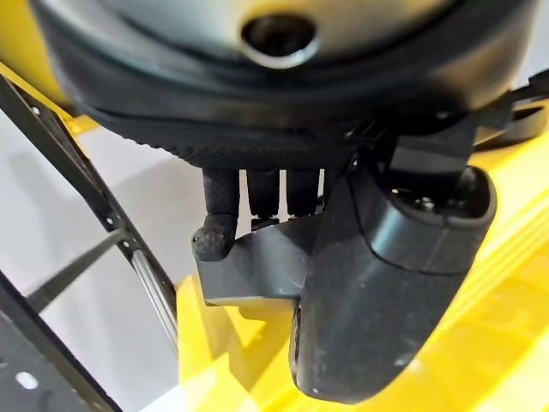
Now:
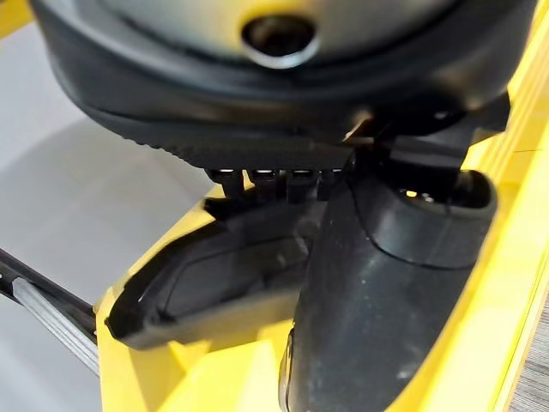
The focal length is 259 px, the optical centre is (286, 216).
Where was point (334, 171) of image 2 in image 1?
on the gripper
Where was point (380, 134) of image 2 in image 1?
on the gripper
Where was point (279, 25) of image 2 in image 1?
on the gripper
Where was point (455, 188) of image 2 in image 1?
on the gripper
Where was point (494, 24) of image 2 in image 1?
on the gripper
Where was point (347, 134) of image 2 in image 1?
on the gripper
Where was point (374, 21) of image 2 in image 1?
on the gripper
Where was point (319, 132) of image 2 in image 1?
on the gripper
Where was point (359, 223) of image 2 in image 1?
on the gripper
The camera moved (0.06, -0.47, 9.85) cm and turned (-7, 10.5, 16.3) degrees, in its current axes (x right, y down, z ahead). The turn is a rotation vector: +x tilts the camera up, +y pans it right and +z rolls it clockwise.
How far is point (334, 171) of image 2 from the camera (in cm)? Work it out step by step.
In image 1: it moves with the camera, so can't triangulate
Depth by eye ~ 8.2 cm
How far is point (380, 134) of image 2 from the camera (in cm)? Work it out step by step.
In image 1: it moves with the camera, so can't triangulate
Depth by eye ~ 6.4 cm
